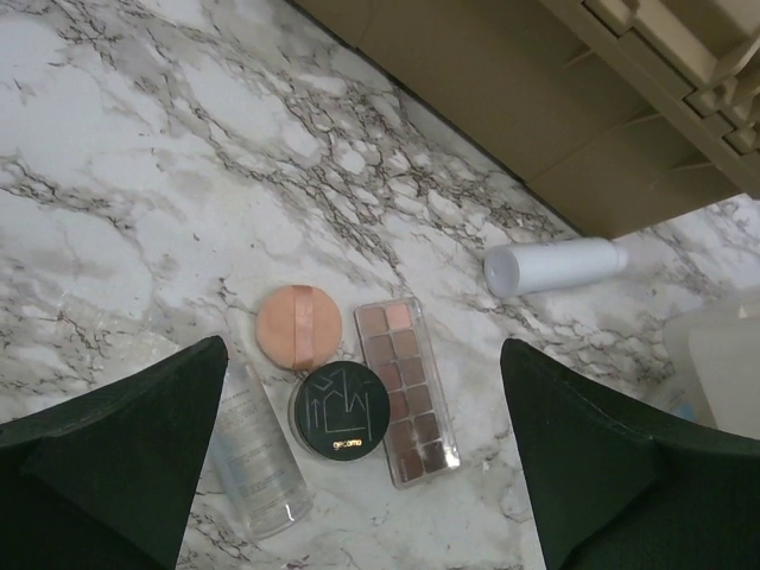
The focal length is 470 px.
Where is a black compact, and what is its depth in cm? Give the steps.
Position in the image: (339, 416)
Edge pixels: (290, 410), (390, 410)
Size in pixels = 390 − 290 = 100 px
Real size ≈ 6.5 cm
Distance from the camera = focal length × real size / size in pixels = 470 × 6.5 / 100 = 30.6 cm
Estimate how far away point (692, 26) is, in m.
0.28
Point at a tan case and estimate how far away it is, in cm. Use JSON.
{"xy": [619, 106], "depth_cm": 33.5}
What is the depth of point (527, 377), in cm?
12.5
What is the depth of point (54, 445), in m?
0.07
